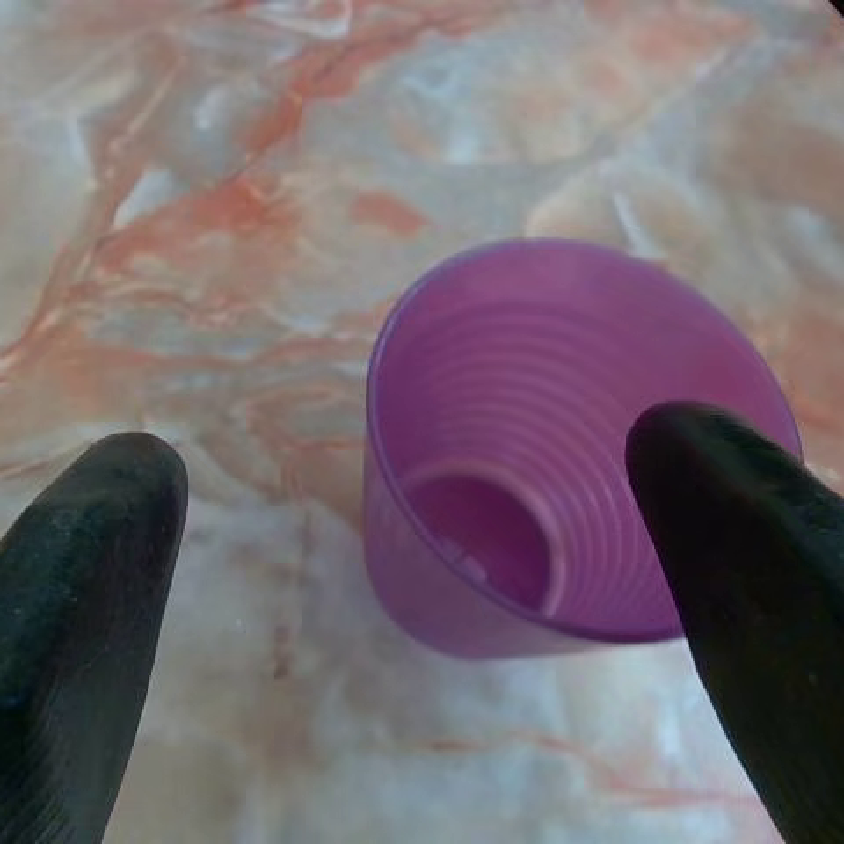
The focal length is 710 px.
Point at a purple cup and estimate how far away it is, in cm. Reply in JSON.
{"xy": [568, 442], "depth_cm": 17.0}
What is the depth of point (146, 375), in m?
0.21
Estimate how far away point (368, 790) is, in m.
0.17
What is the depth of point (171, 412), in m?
0.21
